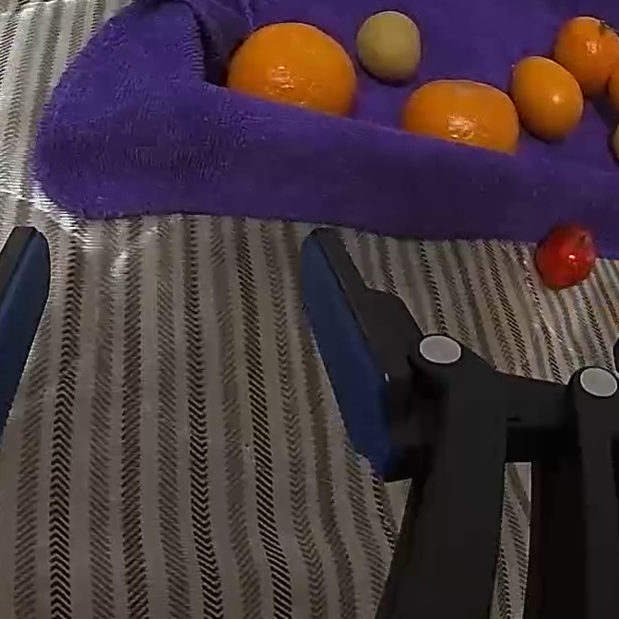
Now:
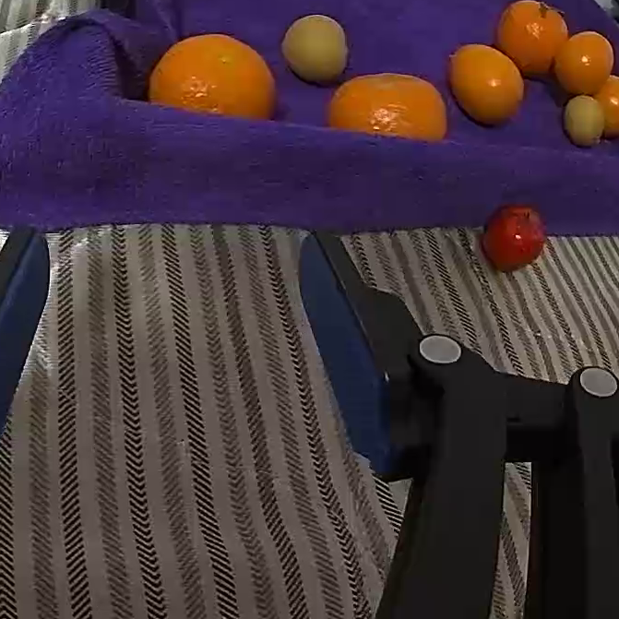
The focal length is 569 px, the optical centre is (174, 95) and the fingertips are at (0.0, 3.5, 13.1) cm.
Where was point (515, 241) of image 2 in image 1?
[569, 261]
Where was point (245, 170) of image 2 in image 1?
[327, 167]
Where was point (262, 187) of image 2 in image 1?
[341, 186]
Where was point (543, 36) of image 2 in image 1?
[601, 55]
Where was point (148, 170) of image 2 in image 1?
[227, 160]
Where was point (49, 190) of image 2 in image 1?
[124, 174]
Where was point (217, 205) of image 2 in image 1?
[295, 201]
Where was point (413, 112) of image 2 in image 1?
[490, 122]
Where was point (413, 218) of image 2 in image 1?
[478, 230]
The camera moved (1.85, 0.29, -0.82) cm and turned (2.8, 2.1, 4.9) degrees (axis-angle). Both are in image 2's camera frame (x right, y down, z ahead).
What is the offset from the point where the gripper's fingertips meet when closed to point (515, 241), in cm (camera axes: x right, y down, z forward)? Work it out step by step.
Match in image 1: (569, 261)
Lens distortion: too large to triangulate
Depth by eye ≈ 16.9 cm
Right of the camera ≈ 12.0 cm
Down from the camera ≈ 5.2 cm
From the fingertips = (right, down, depth) - fingertips = (12.0, 5.2, 16.9) - (0.0, 3.5, 13.1) = (12.0, 1.7, 3.8) cm
Between the fingers? no
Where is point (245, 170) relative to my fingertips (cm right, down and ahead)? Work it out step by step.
Match in image 1: (327, 167)
Lens distortion: small
Without the rotation = (327, 167) rotated by (-2.8, -2.1, -4.9) degrees = (313, 182)
Shift in x = 313 - 245 = 68 px
Pixels from centre = 313 - 174 = 139 px
Depth = (focal length × move right - pixels from centre × move ahead) / shift = (569 × 1.85 - 139 × (-0.82)) / 68 = (1052.65 - (-113.98)) / 68 = 1166.63 / 68 = 17.2 cm
Right of the camera = (x - centre x) × depth / focal length = (245 - 174) × 17.2 / 569 = 2.1 cm
Down from the camera = (y - centre y) × depth / focal length = (170 - 95) × 17.2 / 569 = 2.3 cm
From the fingertips = (right, down, depth) - fingertips = (2.1, 2.3, 17.2) - (0.0, 3.5, 13.1) = (2.1, -1.2, 4.1) cm
Between the fingers? no
